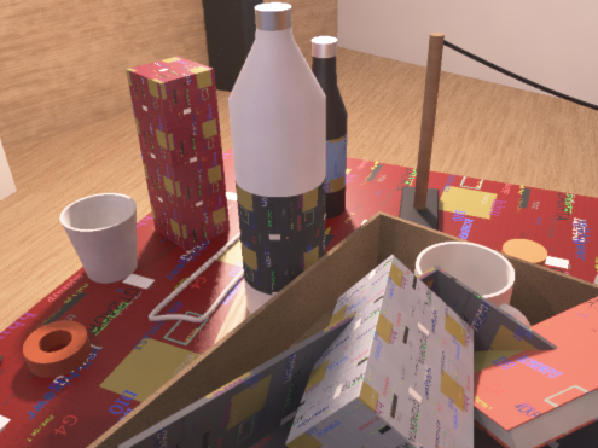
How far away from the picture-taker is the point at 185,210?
27.93 inches

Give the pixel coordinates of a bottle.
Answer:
(278, 158)

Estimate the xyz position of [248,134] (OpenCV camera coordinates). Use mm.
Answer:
(-44, -78, 508)

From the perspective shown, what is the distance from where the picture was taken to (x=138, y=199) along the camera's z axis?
99.20 inches

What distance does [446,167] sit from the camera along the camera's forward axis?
2717 mm

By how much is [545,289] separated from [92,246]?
1.561 ft

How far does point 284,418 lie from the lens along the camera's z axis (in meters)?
0.428

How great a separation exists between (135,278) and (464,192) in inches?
18.62

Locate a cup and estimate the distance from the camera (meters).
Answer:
[106,244], 0.647 meters

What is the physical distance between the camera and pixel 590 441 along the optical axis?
430 millimetres

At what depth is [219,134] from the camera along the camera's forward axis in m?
0.701

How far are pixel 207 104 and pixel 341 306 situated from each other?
1.051 feet

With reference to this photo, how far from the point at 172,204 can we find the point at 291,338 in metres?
0.240

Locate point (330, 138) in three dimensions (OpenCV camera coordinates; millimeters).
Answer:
(39, -107, 734)

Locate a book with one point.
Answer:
[582, 370]

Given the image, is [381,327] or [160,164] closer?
[381,327]

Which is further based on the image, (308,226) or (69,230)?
(69,230)

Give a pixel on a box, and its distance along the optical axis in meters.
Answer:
(181, 149), 0.671 meters

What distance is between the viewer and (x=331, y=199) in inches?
30.75

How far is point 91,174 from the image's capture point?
2.736 m
